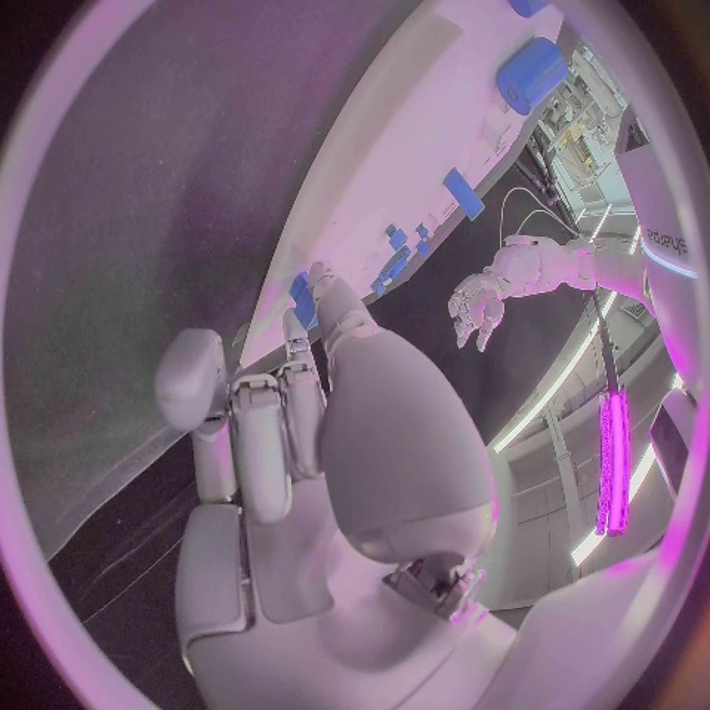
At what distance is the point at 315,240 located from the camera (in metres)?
0.087

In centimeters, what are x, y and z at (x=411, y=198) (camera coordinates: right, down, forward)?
(4.7, -9.2, 12.7)

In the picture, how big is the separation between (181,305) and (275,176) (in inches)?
2.33

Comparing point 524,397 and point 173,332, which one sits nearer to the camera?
point 173,332

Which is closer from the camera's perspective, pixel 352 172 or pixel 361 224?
pixel 352 172

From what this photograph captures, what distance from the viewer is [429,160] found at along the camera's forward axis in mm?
93

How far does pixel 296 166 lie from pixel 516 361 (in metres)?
1.456

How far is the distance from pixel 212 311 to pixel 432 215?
27.4 cm

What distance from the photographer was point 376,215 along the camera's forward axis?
0.364ft

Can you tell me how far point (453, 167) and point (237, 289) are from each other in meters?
0.178

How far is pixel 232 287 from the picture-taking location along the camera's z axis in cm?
9.1

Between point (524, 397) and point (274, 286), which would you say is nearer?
point (274, 286)

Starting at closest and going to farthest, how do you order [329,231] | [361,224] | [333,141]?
[333,141]
[329,231]
[361,224]

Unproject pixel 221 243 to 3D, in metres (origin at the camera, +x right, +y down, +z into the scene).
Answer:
(-0.051, -0.036, 0.065)

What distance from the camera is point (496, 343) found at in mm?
1006

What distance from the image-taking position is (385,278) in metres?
0.296

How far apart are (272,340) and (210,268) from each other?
4.52 inches

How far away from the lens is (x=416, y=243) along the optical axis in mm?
324

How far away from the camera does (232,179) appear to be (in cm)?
4.9

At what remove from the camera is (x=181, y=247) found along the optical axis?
0.168 feet

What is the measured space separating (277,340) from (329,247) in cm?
11.4

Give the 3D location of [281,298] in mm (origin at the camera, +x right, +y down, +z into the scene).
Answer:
(-46, -31, 132)

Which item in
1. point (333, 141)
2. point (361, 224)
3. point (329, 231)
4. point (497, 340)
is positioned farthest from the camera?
point (497, 340)
